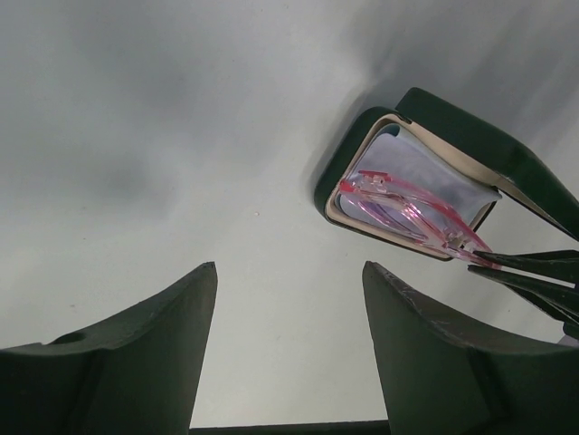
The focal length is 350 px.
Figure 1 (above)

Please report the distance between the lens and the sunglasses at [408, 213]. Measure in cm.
20.9
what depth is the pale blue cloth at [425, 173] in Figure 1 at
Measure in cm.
23.6
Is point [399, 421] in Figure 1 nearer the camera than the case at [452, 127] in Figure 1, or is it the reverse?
point [399, 421] in Figure 1
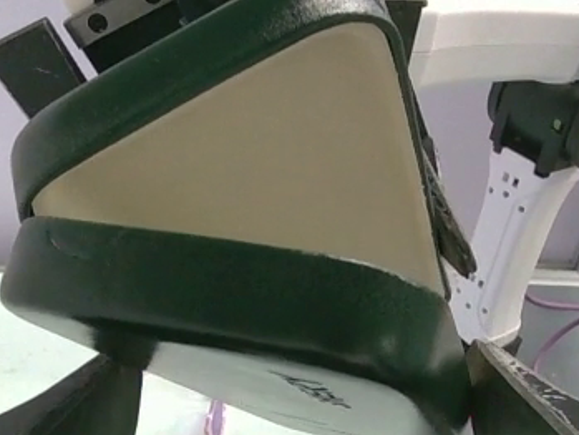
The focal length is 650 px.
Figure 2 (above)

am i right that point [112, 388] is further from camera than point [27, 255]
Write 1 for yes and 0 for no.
1
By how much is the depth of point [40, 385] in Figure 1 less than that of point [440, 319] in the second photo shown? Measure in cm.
4.5
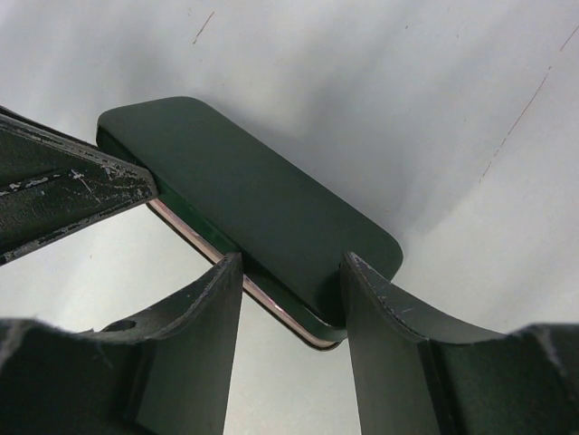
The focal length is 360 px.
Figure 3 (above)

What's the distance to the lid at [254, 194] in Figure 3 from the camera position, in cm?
17.1
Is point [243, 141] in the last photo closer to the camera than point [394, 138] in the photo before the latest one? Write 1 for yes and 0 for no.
0
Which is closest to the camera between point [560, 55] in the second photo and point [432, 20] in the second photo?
point [432, 20] in the second photo
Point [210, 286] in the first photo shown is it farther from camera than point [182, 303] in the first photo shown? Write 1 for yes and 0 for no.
1
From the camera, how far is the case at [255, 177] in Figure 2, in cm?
10.6
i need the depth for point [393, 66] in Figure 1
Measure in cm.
18.3
